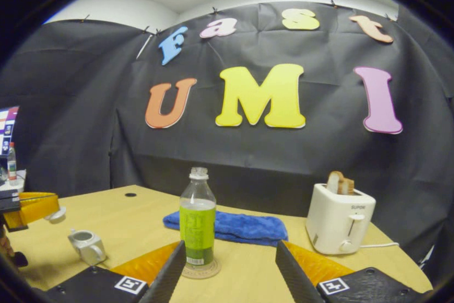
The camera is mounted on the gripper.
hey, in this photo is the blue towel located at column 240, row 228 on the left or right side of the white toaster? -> left
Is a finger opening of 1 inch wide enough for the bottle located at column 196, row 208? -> no
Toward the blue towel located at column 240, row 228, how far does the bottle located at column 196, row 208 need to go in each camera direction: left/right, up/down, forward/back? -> 3.1 inches right / 4.5 inches down / 7.3 inches forward
